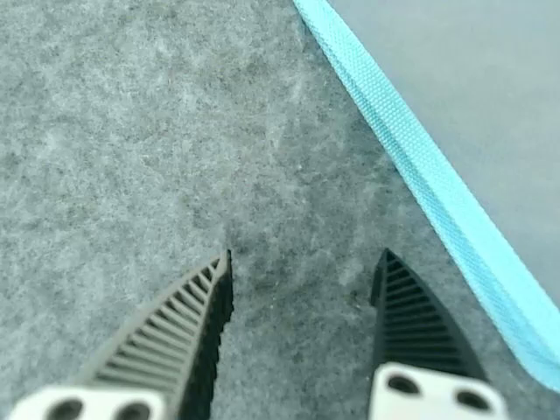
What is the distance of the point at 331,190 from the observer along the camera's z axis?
156mm

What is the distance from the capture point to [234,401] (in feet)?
0.465

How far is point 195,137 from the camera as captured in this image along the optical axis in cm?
16.4

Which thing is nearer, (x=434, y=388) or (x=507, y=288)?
(x=434, y=388)

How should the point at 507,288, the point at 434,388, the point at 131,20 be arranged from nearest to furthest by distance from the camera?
the point at 434,388 → the point at 507,288 → the point at 131,20

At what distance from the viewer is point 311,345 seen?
0.478ft

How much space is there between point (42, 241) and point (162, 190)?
5.3cm

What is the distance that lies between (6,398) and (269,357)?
4.03 inches

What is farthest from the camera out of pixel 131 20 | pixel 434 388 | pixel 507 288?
pixel 131 20

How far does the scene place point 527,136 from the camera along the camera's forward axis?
14.8 centimetres

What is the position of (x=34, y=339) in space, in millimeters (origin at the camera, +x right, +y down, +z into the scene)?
(-95, 50, 154)

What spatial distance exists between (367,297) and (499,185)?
63 millimetres

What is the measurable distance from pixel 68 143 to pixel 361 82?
0.411ft

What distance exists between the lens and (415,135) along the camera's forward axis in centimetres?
15.2

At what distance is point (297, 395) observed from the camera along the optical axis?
14.2cm

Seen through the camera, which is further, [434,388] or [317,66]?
[317,66]

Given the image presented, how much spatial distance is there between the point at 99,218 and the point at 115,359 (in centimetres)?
9.0

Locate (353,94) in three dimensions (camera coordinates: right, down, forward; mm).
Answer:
(31, -48, 161)

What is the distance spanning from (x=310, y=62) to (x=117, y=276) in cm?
11.7

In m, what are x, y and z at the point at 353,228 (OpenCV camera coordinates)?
(0.029, 0.006, 0.152)

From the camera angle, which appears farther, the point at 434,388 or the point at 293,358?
the point at 293,358

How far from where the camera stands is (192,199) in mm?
160

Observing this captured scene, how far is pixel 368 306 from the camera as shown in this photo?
0.480ft
